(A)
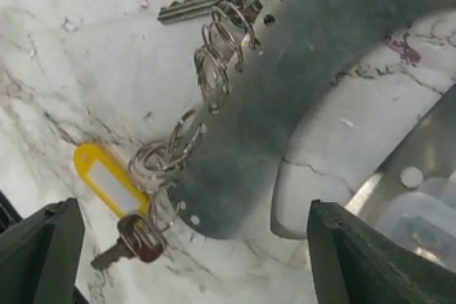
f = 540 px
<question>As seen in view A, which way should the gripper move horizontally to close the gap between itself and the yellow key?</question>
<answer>Left.</answer>
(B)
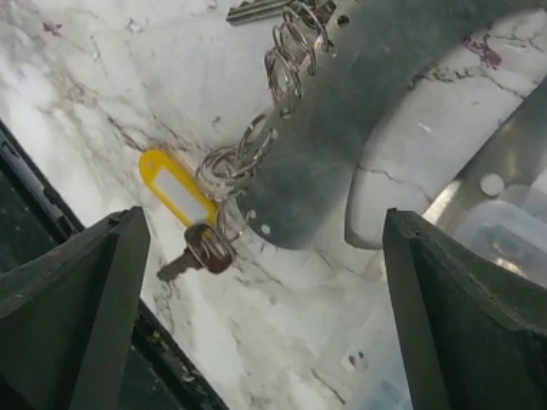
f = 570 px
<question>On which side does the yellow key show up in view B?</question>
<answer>Left.</answer>
